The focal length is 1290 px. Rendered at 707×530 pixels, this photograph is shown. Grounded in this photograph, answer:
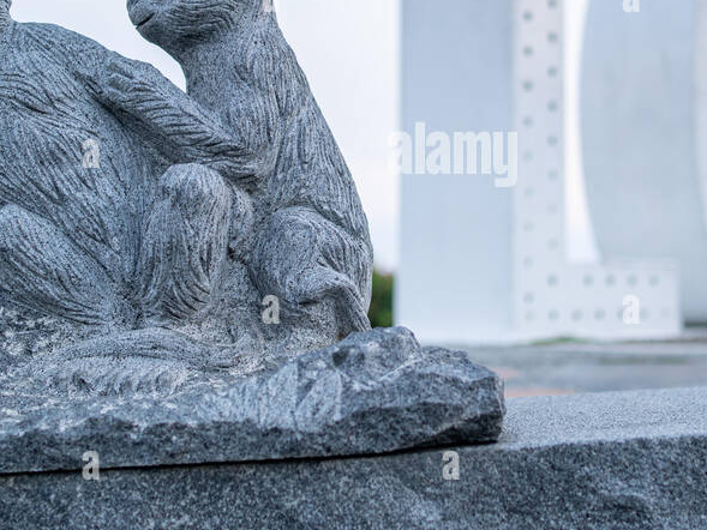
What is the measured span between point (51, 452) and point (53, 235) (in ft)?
1.99

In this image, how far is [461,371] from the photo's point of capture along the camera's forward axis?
2887 mm

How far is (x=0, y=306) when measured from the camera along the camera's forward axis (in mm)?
3155

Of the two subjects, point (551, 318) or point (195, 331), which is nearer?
point (195, 331)

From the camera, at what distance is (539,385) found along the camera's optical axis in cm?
702

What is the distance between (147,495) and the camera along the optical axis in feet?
9.21

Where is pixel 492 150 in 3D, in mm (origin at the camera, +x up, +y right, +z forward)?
(843, 1025, 9383)

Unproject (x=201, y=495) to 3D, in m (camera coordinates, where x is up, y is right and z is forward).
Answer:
(-0.50, -0.32, 2.82)

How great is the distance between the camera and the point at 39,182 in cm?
318

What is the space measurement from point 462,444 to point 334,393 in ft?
1.05

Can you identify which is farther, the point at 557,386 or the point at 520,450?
the point at 557,386

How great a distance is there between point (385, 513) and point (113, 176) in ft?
3.55

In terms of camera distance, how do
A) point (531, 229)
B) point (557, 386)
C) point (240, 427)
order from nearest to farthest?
point (240, 427) < point (557, 386) < point (531, 229)

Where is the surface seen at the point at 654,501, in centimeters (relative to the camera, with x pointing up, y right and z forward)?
(-54, 69, 292)

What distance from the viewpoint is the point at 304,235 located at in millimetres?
3169

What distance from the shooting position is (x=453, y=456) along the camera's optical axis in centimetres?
288

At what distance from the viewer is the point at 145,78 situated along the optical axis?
10.4ft

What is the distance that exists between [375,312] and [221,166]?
832cm

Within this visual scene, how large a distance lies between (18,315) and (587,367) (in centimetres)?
543

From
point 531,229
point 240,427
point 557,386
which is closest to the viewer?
point 240,427

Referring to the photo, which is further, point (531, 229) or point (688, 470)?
point (531, 229)

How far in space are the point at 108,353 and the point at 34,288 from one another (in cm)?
24

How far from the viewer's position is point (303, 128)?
3.27 meters
